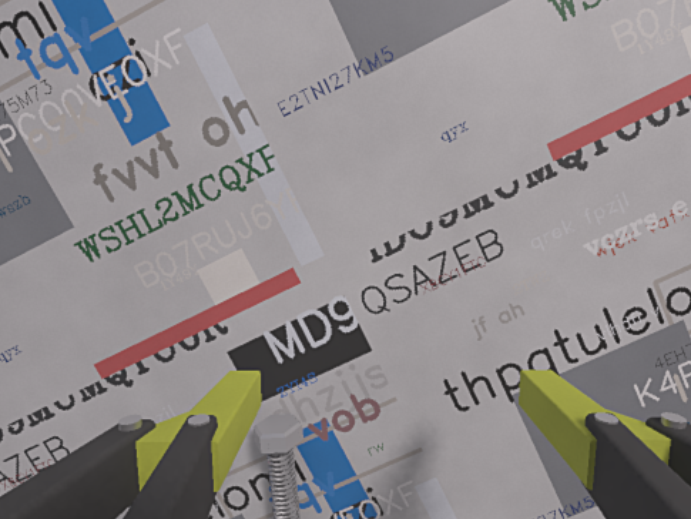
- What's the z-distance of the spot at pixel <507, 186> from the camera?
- 6.8 in
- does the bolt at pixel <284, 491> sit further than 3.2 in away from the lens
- yes
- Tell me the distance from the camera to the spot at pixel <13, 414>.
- 7.8 in
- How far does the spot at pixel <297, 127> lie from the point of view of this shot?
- 6.8 in
